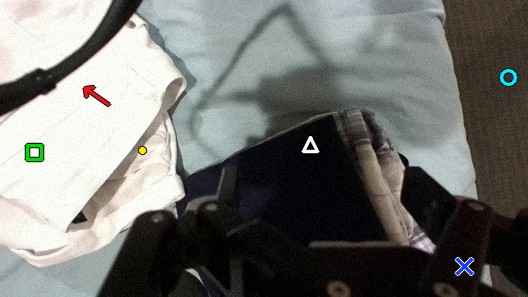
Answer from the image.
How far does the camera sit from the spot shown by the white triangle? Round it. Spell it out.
twelve inches
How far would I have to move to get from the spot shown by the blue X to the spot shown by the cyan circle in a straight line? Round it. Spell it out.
fifty-six inches
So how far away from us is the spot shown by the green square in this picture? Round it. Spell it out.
eleven inches
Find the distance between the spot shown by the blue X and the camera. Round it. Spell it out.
three inches
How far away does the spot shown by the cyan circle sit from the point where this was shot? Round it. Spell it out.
forty-six inches
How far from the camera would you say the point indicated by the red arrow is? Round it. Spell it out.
twelve inches
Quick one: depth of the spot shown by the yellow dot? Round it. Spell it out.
fourteen inches
